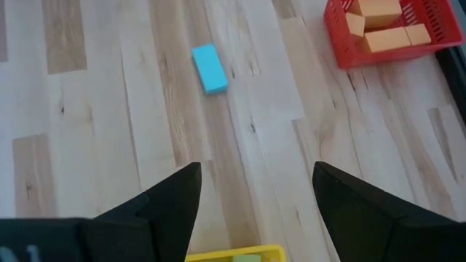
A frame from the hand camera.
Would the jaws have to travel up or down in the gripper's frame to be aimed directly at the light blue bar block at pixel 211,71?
up
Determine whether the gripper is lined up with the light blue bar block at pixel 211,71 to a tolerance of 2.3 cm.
No.
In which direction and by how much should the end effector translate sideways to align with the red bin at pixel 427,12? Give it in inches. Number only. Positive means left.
-10.2
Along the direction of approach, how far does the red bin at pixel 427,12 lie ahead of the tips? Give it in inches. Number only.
10.8
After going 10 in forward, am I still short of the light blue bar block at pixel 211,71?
No.
